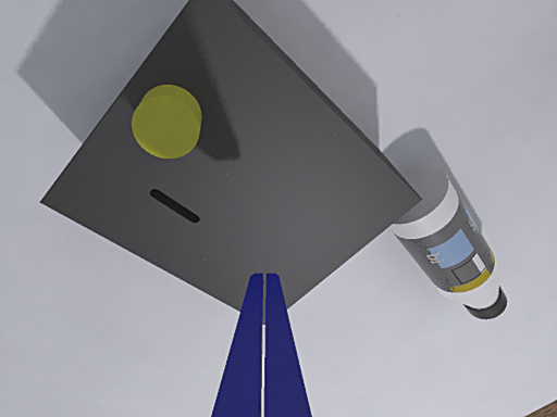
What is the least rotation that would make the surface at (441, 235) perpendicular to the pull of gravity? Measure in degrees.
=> 1 degree
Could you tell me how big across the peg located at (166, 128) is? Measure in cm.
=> 2.4 cm
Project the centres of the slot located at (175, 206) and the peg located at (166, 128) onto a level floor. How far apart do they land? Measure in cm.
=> 4.2 cm
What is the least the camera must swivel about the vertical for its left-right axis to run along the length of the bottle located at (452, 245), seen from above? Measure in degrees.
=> 52 degrees
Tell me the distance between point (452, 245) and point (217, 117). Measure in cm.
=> 16.1 cm
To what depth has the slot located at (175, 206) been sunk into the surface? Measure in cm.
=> 0.9 cm
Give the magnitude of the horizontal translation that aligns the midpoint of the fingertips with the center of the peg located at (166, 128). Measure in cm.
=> 5.8 cm
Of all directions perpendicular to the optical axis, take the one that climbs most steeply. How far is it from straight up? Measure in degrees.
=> 57 degrees
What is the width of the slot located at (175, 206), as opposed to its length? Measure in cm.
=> 0.5 cm
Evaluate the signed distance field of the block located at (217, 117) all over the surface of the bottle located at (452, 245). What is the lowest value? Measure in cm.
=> 2.2 cm
